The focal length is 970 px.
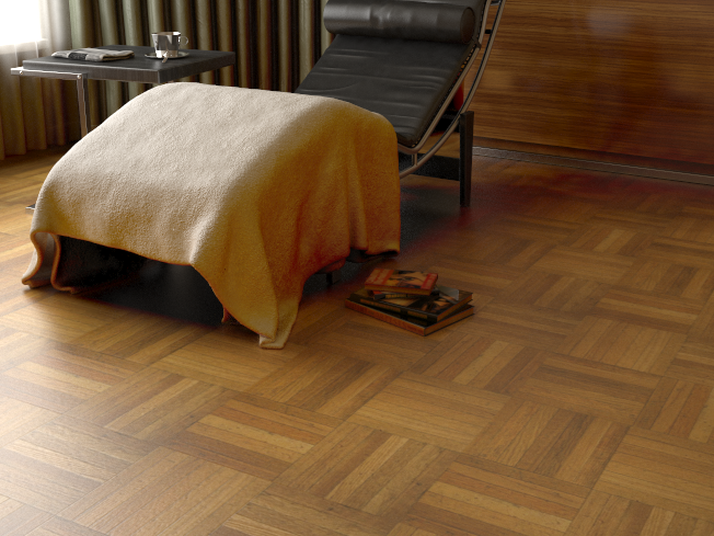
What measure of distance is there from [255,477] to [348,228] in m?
1.01

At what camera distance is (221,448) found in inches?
74.7

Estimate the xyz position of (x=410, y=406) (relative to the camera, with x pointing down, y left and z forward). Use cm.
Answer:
(29, -11, 205)

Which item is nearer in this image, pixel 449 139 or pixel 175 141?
pixel 175 141

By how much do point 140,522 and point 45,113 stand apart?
113 inches

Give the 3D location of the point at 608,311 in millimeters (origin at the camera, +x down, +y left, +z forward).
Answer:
(116, -663, 2525)

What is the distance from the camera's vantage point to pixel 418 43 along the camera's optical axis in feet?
11.3

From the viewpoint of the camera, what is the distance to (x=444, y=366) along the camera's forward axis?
2226mm

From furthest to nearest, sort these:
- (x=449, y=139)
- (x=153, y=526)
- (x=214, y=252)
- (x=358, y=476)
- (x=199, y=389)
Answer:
(x=449, y=139)
(x=214, y=252)
(x=199, y=389)
(x=358, y=476)
(x=153, y=526)

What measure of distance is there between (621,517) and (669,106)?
245 centimetres

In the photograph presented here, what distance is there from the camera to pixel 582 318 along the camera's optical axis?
2486 mm

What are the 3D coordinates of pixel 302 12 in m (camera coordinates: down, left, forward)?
(-1.16, 0.24, 4.35)

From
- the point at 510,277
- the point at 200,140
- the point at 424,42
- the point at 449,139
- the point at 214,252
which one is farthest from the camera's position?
the point at 449,139

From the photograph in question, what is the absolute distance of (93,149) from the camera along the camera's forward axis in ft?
8.40

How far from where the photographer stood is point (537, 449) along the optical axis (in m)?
1.87

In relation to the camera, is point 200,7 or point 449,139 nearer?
point 200,7

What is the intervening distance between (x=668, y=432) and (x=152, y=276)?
1513 mm

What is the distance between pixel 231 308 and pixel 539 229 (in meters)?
1.27

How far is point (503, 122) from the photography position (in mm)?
4104

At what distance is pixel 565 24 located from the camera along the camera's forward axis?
3837mm

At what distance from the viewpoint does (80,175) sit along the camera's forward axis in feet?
8.21

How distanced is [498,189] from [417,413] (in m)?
1.82

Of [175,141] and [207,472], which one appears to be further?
[175,141]
